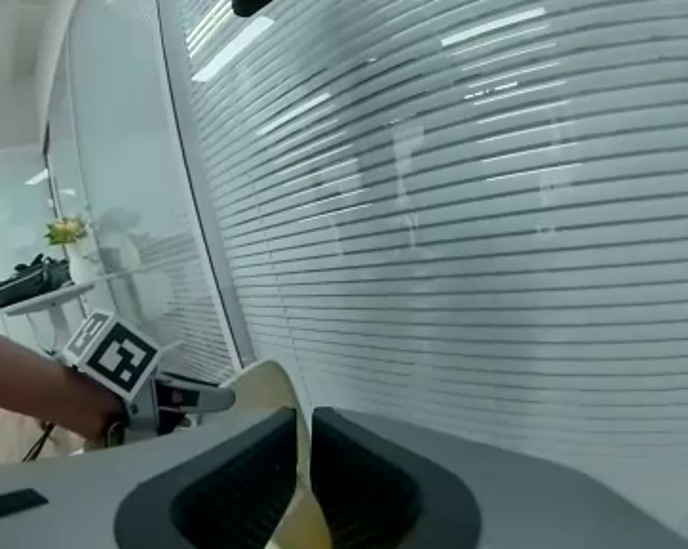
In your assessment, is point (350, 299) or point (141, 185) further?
point (141, 185)

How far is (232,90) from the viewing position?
1.336 ft

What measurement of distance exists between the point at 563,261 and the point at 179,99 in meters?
0.704

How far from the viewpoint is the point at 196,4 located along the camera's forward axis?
36.7cm

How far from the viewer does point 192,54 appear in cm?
41.7

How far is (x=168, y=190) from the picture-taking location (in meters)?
0.608

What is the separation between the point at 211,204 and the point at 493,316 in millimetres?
527

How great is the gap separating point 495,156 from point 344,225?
0.209 metres

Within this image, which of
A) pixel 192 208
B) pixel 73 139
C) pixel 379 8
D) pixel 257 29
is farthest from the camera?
pixel 73 139

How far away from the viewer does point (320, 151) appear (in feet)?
1.228

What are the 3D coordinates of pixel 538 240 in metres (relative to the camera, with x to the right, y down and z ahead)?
(0.213, -0.035, 0.285)

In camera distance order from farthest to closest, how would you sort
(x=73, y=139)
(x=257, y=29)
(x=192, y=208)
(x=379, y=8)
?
1. (x=73, y=139)
2. (x=192, y=208)
3. (x=257, y=29)
4. (x=379, y=8)

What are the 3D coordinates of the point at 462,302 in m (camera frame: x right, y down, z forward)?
(0.151, 0.037, 0.355)

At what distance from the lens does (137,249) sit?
2.658 feet

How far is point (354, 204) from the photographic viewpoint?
15.00 inches

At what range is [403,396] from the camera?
1.490ft

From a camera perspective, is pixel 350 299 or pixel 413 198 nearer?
pixel 413 198

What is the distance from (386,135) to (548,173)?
184mm

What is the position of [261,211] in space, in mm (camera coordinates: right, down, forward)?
(-141, -108, 471)

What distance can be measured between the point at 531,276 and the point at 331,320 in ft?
0.990

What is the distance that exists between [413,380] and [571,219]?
30.9 centimetres

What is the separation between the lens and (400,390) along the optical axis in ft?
1.485
